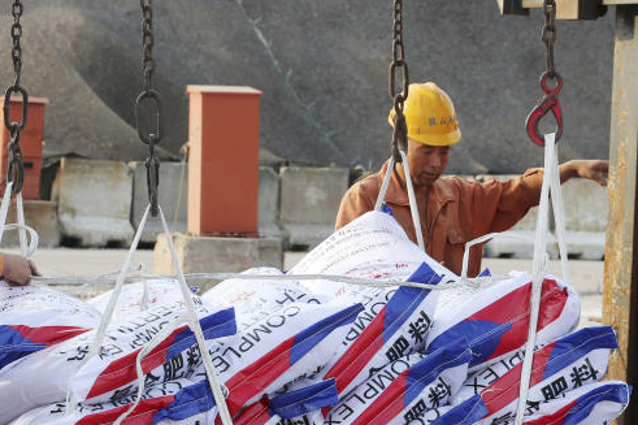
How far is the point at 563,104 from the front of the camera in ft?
102

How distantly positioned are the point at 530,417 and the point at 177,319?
1084 millimetres

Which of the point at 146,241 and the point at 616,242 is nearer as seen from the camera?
the point at 616,242

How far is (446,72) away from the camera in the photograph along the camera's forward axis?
31.7 m

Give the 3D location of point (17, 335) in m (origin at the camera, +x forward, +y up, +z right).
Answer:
(4.20, -0.35, -0.85)

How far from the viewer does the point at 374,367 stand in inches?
165

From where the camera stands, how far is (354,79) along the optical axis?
3081 cm

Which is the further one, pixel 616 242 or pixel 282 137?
pixel 282 137

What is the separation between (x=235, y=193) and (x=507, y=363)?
9725 mm

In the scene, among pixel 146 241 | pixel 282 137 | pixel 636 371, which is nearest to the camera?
pixel 636 371

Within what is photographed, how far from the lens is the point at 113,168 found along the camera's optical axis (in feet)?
63.7

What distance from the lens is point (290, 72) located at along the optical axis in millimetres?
30542

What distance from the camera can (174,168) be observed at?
2001 centimetres

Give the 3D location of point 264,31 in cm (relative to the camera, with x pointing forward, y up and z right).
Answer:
(3109, 371, -112)

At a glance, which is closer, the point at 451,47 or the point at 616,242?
the point at 616,242

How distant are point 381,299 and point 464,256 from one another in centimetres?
153

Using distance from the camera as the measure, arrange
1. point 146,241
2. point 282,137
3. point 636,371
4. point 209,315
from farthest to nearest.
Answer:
point 282,137, point 146,241, point 636,371, point 209,315

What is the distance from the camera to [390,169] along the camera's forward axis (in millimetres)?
5003

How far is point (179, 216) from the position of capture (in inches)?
801

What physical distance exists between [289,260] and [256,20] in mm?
13743

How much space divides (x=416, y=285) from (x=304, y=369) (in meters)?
0.44

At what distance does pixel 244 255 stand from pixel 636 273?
9019 millimetres

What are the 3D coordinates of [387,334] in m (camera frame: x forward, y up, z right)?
(4.21, -0.34, 0.19)
